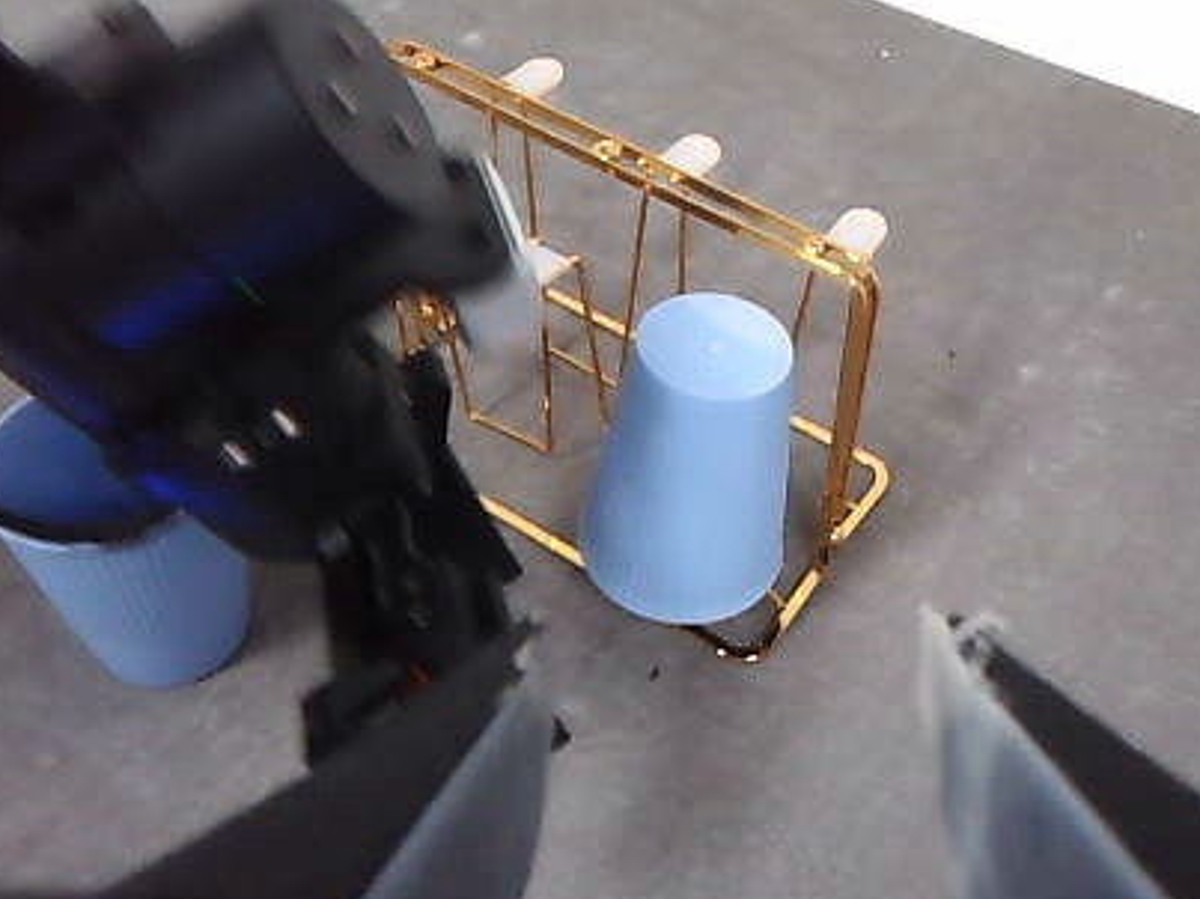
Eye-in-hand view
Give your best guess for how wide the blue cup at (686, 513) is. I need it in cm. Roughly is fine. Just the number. 7
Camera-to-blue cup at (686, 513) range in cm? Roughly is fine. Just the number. 48
